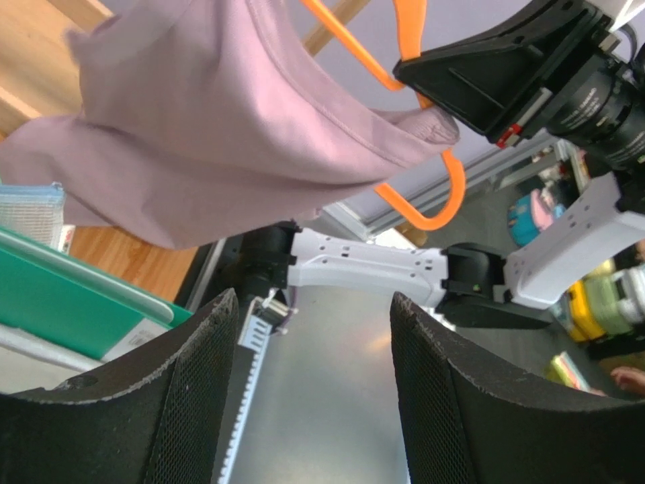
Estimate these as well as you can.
Input: Which object, the point at 37,261 or the point at 451,240, has more distance to the camera?
Output: the point at 451,240
Input: Where along the depth axis is the point at 166,260, counting from the camera?
Output: about 59.3 centimetres
Input: depth from camera for the point at 149,282
Output: about 56.5 centimetres
Input: Distance from the point at 451,240 to the point at 149,282?
Output: about 259.2 centimetres
Input: Can you tell if the point at 566,236 is closer to the camera than the point at 590,149? Reply YES or NO.
Output: NO
Input: Tell me the distance from the camera to the point at 540,339.
Output: about 323.0 centimetres
